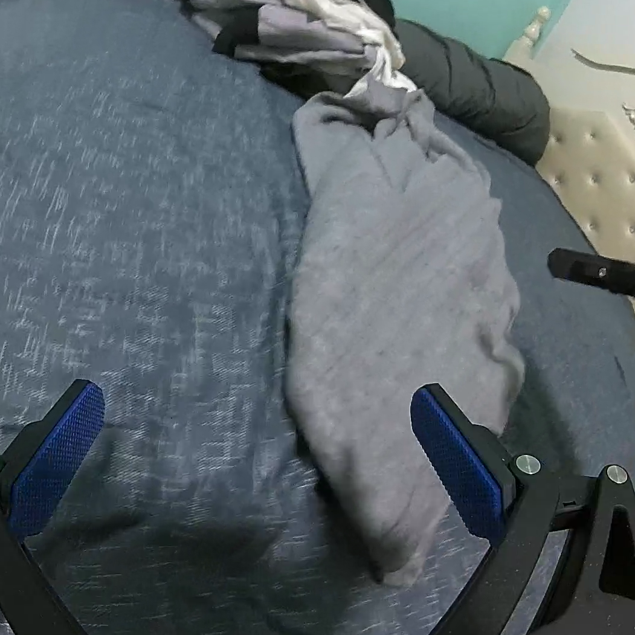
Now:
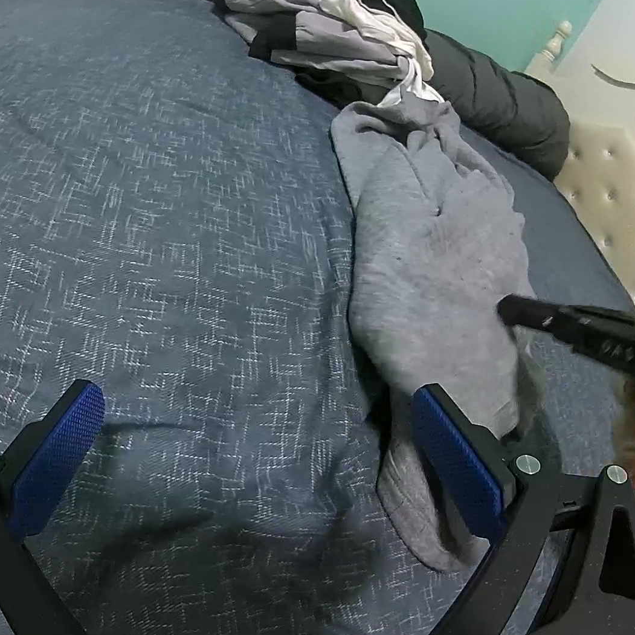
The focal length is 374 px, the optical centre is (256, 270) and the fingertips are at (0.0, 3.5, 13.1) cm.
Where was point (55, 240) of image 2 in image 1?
[1, 245]
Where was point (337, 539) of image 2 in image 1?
[286, 544]
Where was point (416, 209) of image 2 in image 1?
[373, 198]
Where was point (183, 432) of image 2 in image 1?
[120, 432]
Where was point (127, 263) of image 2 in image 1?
[68, 264]
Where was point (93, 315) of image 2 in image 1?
[35, 316]
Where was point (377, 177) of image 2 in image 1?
[336, 167]
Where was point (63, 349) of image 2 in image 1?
[6, 350]
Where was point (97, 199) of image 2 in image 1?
[43, 203]
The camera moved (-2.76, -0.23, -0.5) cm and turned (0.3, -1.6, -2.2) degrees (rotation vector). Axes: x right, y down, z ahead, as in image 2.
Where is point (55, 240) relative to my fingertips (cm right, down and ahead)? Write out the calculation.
Match in image 1: (1, 245)
Lens distortion: too large to triangulate
Estimated depth ≈ 18.4 cm
Right of the camera ≈ -11.1 cm
Down from the camera ≈ -1.6 cm
From the fingertips = (right, down, depth) − fingertips = (-11.1, -1.6, 18.4) − (0.0, 3.5, 13.1) = (-11.1, -5.1, 5.3) cm
Between the fingers? no
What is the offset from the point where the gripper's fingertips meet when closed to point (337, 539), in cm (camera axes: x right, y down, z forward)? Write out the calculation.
Match in image 1: (286, 544)
Lens distortion: too large to triangulate
Estimated depth ≈ 14.9 cm
Right of the camera ≈ 4.1 cm
Down from the camera ≈ 13.6 cm
From the fingertips = (right, down, depth) − fingertips = (4.1, 13.6, 14.9) − (0.0, 3.5, 13.1) = (4.1, 10.1, 1.8) cm
Between the fingers? no
